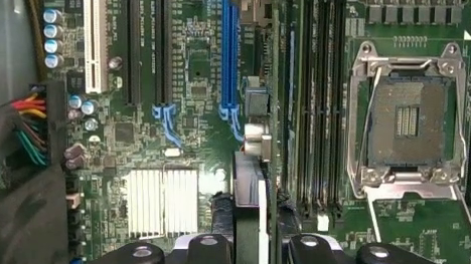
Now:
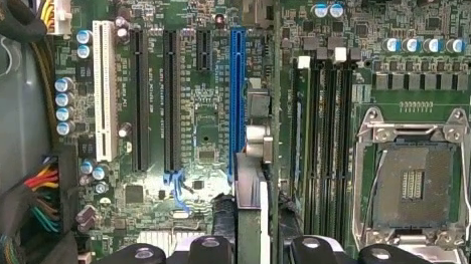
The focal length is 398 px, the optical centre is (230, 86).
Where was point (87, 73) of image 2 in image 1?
[76, 4]
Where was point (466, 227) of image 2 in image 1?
[461, 164]
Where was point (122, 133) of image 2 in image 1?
[112, 66]
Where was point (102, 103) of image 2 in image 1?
[91, 33]
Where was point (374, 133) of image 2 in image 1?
[369, 67]
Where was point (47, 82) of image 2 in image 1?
[35, 10]
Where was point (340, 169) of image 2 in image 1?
[334, 104]
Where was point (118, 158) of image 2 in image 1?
[108, 93]
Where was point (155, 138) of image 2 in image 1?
[146, 73]
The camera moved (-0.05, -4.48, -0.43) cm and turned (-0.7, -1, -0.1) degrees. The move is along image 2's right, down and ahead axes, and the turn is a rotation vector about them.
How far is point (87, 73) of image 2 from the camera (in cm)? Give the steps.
Match in image 1: (76, 4)
Lens distortion: small
Without the rotation = (76, 4) rotated by (0.7, 1, 0.1) degrees = (84, -1)
Shift in y = -1 - 73 = -74 px
Pixels from centre = -1 - 86 = -87 px
Depth = (focal length · move down - pixels from centre · move ahead) / shift = (398 · (-4.48) - (-87) · (-0.43)) / (-74) = (-1783.04 - 37.41) / (-74) = -1820.45 / (-74) = 24.6 cm
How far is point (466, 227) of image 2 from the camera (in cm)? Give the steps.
Match in image 1: (461, 164)
Lens distortion: small
Without the rotation = (461, 164) rotated by (0.7, 1, 0.1) degrees = (470, 160)
Shift in y = 160 - 227 = -67 px
Pixels from centre = 160 - 86 = 74 px
Depth = (focal length · move down - pixels from centre · move ahead) / shift = (398 · (-4.48) - 74 · (-0.43)) / (-67) = (-1783.04 - (-31.82)) / (-67) = -1751.22 / (-67) = 26.1 cm
